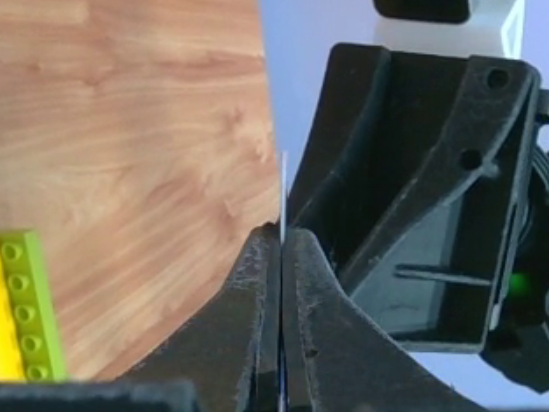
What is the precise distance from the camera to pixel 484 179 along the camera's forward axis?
259 millimetres

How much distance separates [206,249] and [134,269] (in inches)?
4.74

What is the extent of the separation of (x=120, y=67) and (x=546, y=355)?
33.4 cm

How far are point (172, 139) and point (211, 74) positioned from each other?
10.5 centimetres

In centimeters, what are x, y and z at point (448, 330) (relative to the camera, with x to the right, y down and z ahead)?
(5.9, 4.2, 25.8)

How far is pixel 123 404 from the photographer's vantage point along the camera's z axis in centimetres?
3.5

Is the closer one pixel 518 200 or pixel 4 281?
pixel 518 200

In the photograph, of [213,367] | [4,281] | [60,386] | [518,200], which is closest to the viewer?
[60,386]

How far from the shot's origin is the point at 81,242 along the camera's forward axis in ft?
1.55

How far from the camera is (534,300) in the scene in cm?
34.8

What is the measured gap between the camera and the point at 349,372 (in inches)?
3.21

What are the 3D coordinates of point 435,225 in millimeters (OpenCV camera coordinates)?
(53, 6, 247)

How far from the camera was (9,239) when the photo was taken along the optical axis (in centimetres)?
37.6

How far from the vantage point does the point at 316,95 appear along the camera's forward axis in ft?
2.75

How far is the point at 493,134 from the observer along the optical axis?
0.807ft

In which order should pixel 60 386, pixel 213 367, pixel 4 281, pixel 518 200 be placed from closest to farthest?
1. pixel 60 386
2. pixel 213 367
3. pixel 518 200
4. pixel 4 281

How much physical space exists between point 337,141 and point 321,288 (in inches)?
6.22

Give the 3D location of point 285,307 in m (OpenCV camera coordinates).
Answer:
(0.001, 0.014, 0.104)

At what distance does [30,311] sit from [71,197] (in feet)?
0.34

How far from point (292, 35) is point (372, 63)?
1.893 feet

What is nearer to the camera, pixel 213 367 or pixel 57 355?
pixel 213 367

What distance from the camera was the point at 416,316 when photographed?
9.80 inches

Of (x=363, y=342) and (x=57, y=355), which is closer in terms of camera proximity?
(x=363, y=342)
